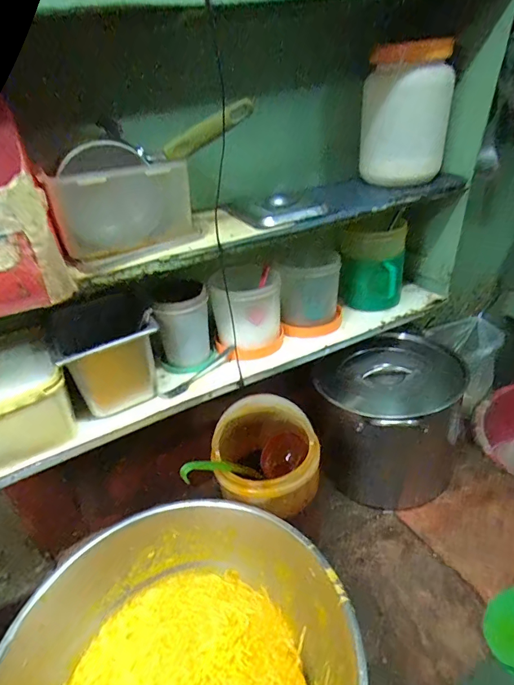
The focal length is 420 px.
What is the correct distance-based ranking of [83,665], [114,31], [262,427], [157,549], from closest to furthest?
[114,31]
[83,665]
[157,549]
[262,427]

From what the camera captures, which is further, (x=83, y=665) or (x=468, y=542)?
(x=468, y=542)

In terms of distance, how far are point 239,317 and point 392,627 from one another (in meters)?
0.58

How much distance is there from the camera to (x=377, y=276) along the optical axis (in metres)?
0.89

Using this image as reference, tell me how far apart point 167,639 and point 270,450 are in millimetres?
339

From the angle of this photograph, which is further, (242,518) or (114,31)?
(242,518)

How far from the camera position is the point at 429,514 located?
854 millimetres

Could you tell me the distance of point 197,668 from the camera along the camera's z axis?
0.59 meters

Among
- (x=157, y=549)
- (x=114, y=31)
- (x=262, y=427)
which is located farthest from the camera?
(x=262, y=427)

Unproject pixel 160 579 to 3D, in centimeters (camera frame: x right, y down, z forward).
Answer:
(-16.3, 40.2, 71.7)

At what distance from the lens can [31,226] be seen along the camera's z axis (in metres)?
0.46

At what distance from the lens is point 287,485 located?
0.69 metres

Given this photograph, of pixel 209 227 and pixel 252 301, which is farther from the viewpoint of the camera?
pixel 252 301

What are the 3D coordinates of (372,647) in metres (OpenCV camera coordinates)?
(0.180, 0.475, 0.660)

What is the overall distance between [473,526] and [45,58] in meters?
1.08

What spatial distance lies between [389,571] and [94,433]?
57.8cm

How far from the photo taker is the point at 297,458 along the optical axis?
818 millimetres

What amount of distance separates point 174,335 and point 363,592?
55.4cm

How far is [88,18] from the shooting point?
21.77 inches

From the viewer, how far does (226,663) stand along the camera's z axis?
1.952 ft

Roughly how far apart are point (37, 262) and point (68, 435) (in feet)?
0.93

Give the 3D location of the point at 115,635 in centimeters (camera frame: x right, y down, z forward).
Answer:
(-21.5, 44.4, 64.2)

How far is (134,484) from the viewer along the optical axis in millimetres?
925
